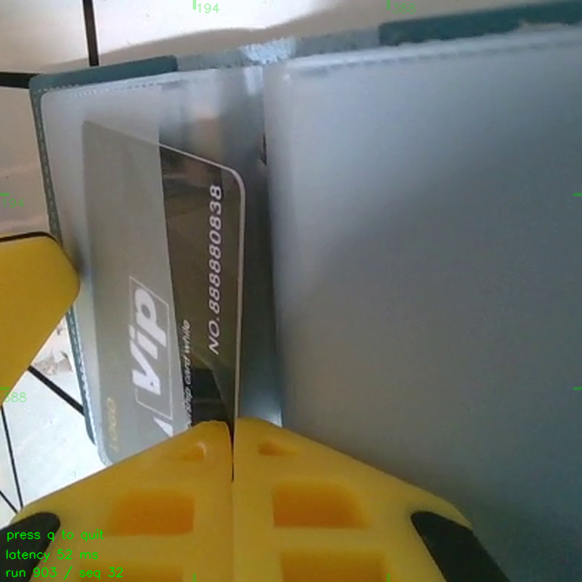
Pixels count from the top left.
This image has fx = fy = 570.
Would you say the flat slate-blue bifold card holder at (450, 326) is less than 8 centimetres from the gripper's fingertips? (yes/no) yes
